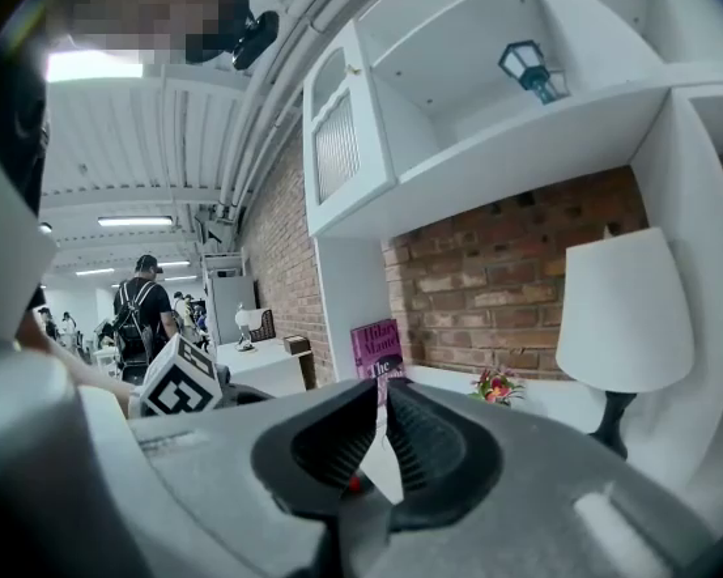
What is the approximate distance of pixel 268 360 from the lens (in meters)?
1.25

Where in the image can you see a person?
[139,321]

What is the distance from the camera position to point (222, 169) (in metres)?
2.11

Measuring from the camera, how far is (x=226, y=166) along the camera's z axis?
1.61 metres

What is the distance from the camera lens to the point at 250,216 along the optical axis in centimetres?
262.2

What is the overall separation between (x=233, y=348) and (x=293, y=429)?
2.06 m

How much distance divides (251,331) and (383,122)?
2146mm

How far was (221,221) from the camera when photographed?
2818 millimetres

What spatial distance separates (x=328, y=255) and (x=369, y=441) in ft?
1.58

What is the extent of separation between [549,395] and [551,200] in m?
0.45

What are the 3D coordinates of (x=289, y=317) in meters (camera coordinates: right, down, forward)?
(-0.608, 0.239, 1.635)

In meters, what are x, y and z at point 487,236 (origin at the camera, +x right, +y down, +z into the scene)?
(0.333, -0.140, 0.453)

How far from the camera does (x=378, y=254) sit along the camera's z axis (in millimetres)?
651

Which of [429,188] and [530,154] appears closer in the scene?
[530,154]

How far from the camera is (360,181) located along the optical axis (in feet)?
1.09

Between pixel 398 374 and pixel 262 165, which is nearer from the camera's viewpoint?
pixel 398 374

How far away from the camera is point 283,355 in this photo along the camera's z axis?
1351mm

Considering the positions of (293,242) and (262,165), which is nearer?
(293,242)
